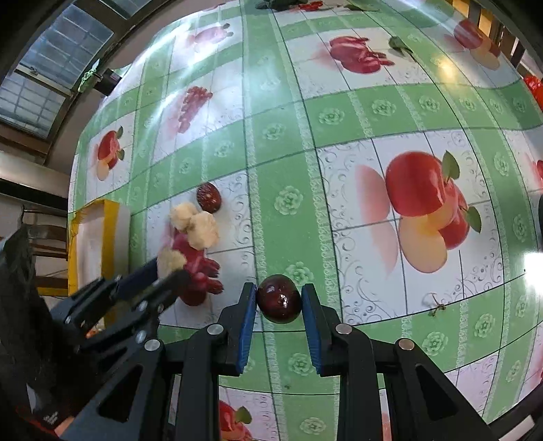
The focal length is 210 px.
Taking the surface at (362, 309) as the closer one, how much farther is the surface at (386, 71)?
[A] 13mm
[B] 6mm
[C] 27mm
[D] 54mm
C
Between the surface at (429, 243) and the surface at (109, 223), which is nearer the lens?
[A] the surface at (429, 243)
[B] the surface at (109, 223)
A
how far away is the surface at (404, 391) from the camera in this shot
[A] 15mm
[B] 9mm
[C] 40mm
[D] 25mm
C
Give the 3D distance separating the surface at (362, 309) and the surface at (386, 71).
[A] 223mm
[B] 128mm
A
